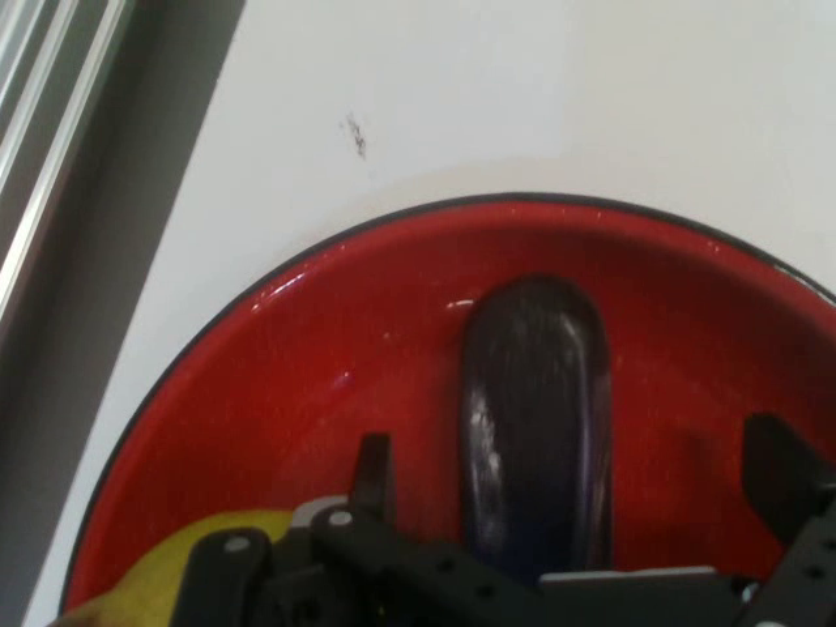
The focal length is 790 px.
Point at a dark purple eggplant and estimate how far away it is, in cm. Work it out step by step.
Pixel: (536, 406)
Opposite edges: (535, 276), (535, 579)
Size in pixels = 579 − 276 = 303 px
True size ≈ 8.0 cm
Depth = focal length × true size ÷ size in pixels = 790 × 8.0 ÷ 303 = 20.9 cm
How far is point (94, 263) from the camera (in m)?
0.356
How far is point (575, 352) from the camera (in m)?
0.211
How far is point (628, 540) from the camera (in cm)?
21.7
